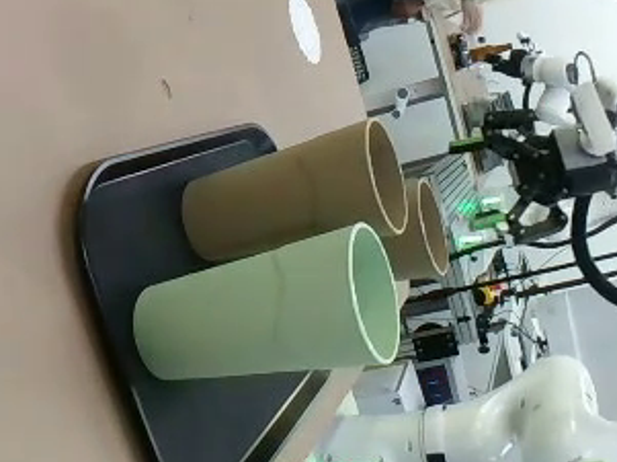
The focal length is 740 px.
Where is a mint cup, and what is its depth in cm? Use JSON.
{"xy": [306, 304], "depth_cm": 40.5}
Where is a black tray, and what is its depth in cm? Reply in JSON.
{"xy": [214, 432], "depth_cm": 52.8}
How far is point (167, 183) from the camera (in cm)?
53.3
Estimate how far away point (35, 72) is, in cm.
42.0
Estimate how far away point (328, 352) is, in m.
0.41
